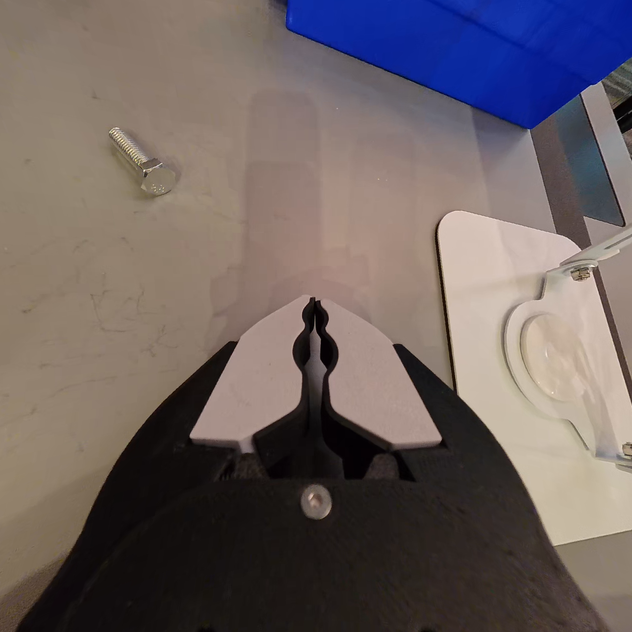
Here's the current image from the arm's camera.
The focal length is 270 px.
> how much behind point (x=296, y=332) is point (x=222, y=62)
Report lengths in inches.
3.3
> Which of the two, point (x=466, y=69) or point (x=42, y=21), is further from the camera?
point (x=466, y=69)
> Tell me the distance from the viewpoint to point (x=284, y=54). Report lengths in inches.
8.0
